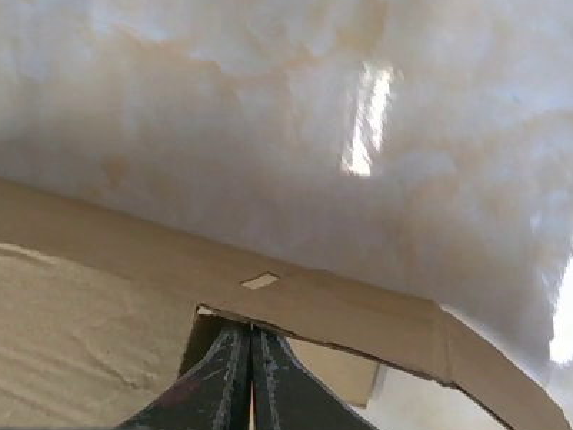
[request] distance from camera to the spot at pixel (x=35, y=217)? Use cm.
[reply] 18.1
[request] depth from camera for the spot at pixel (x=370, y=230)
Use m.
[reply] 0.202
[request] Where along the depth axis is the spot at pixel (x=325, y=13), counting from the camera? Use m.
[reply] 0.189
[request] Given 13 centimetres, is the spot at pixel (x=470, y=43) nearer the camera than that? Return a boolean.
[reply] False
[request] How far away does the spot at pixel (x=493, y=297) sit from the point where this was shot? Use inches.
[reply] 7.6
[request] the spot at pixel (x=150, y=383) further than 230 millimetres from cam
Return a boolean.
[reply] False
